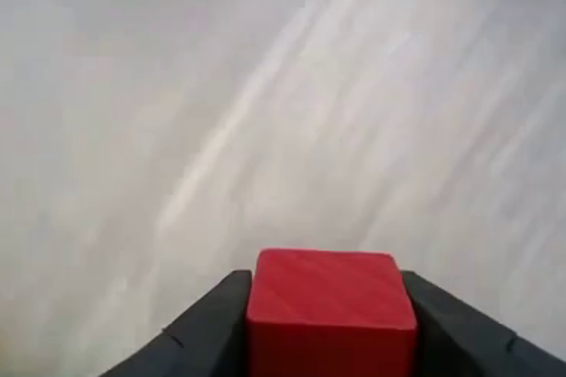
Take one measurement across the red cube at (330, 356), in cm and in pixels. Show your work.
Real span ≈ 2.7 cm
Endpoints: (249, 352), (412, 360)
Span in pixels = sqrt((412 - 249)^2 + (360 - 352)^2) = 163 px
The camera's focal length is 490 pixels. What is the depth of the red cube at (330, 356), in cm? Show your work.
Depth = focal length * real span / span in pixels = 490 * 2.7 / 163 = 8.1 cm
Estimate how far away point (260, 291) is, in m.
0.089
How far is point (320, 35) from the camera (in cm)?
21.6
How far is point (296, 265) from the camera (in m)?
0.098
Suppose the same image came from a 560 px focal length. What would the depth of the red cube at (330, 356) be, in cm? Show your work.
Depth = focal length * real span / span in pixels = 560 * 2.7 / 163 = 9.3 cm
